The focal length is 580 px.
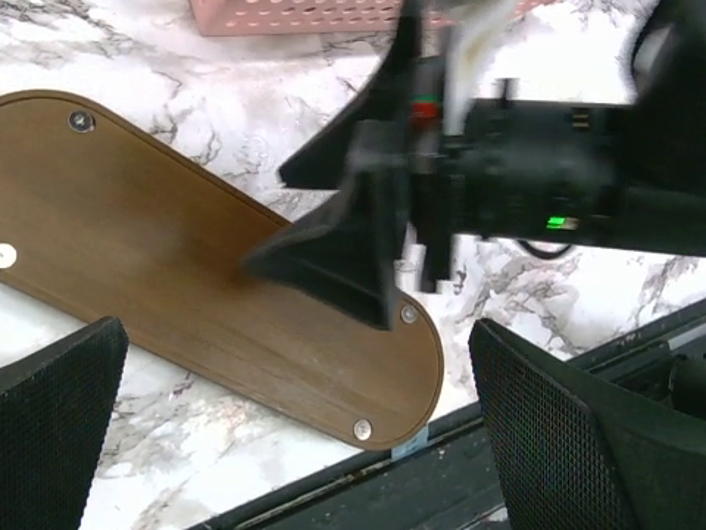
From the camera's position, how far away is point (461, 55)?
189mm

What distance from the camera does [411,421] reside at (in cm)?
36.9

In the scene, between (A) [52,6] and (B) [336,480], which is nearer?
(A) [52,6]

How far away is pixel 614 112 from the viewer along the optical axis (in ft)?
0.71

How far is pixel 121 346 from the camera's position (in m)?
0.15

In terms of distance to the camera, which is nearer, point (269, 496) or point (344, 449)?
point (269, 496)

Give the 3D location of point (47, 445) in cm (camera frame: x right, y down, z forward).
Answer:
(-5.8, 3.4, 10.6)

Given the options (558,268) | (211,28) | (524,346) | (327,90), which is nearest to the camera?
(524,346)

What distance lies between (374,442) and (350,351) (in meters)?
0.06

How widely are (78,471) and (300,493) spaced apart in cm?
25.5

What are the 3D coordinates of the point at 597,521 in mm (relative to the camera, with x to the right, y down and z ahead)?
(35, 37, 85)

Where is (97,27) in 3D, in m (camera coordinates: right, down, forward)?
(-0.145, -0.135, 0.315)

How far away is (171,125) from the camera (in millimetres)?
333

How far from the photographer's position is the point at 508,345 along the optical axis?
124mm

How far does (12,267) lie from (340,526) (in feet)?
0.81

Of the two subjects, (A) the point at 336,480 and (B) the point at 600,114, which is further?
(A) the point at 336,480

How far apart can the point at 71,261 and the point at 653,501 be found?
26.8cm

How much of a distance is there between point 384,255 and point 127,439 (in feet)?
0.61

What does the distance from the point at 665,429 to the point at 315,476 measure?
30.9 centimetres

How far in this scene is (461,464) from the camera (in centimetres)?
42.3

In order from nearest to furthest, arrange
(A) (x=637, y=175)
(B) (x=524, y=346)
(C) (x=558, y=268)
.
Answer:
(B) (x=524, y=346)
(A) (x=637, y=175)
(C) (x=558, y=268)

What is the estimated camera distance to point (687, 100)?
0.16 m

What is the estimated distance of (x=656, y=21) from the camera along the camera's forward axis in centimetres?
16.4
